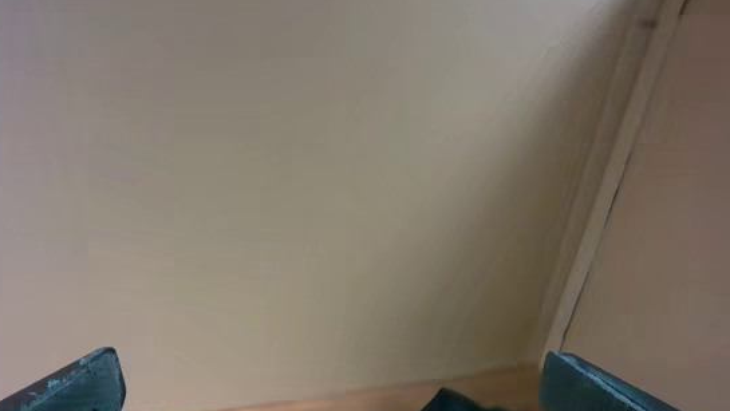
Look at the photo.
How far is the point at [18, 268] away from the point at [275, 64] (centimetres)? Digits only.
44.2
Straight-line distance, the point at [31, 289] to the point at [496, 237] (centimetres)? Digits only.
69.3
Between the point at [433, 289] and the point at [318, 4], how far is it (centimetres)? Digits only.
47.3
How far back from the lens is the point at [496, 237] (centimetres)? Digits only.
71.4
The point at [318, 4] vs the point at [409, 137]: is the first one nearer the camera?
yes
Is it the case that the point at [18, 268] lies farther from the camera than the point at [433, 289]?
no
